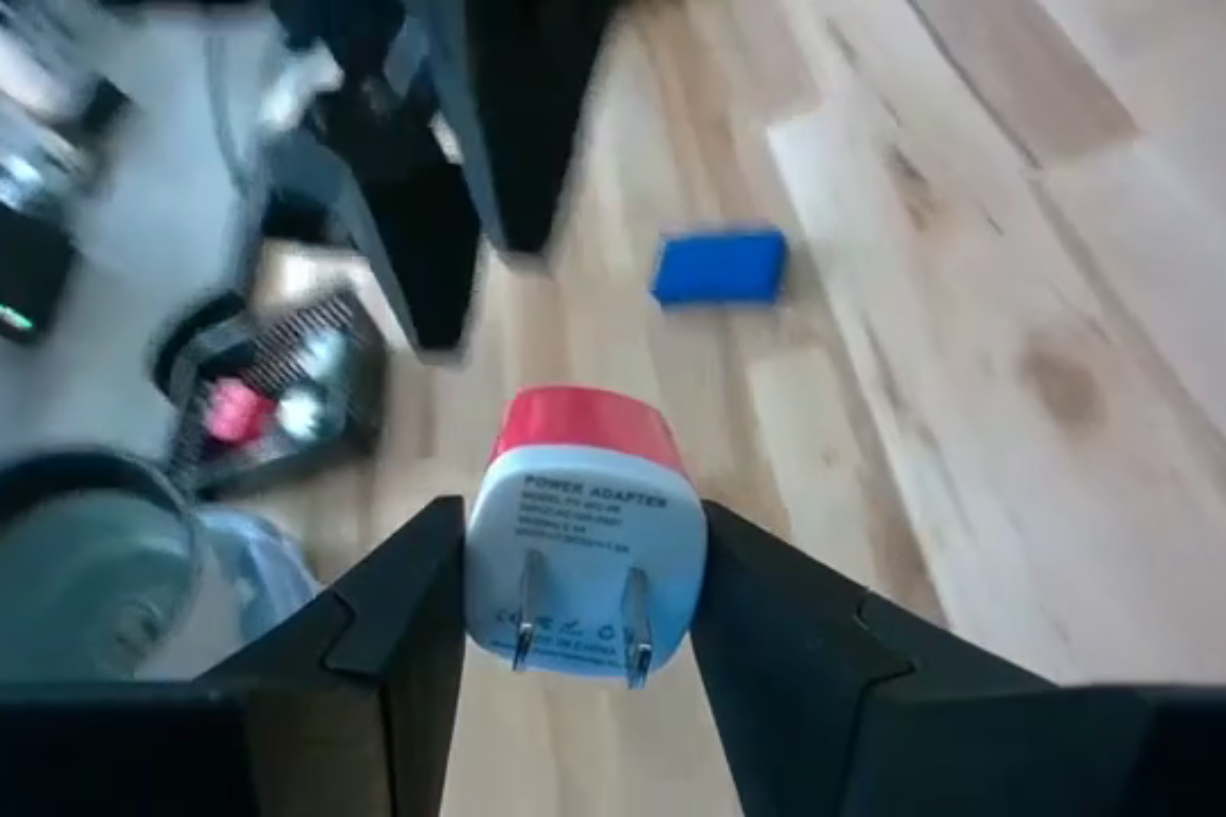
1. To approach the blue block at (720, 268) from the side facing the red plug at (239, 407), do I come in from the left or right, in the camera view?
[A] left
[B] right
A
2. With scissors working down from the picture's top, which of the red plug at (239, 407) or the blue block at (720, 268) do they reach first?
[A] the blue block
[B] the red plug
A
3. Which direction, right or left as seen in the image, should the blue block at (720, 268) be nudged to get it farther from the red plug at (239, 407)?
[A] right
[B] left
A
